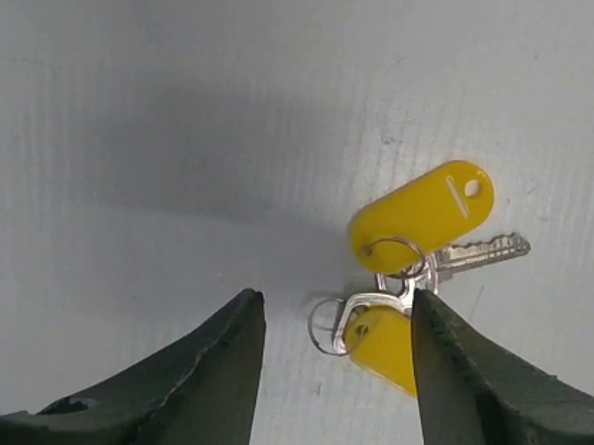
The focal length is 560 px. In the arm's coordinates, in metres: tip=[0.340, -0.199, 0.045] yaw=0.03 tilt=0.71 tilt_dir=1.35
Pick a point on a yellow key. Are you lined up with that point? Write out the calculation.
Yellow key: at (448, 201)
Going straight down, the gripper lands at: (322, 272)
Offset right in the image ≈ 0.039 m
Offset up in the image ≈ 0.023 m
Image right, in the arm's axes = (cos(yaw), sin(yaw)) = (cos(0.03), sin(0.03)) = (1.000, 0.030)
Image up, in the arm's axes = (-sin(yaw), cos(yaw)) = (-0.030, 1.000)
Move = offset right × image right + offset up × image up = 0.039 × (1.000, 0.030) + 0.023 × (-0.030, 1.000) = (0.038, 0.024) m
Target = tip + move = (0.340, -0.199) + (0.038, 0.024) = (0.378, -0.175) m
Length of the move = √(0.038² + 0.024²) = 0.045 m
Lined up (within 0.02 m)? 0.045 ≥ 0.02, so no
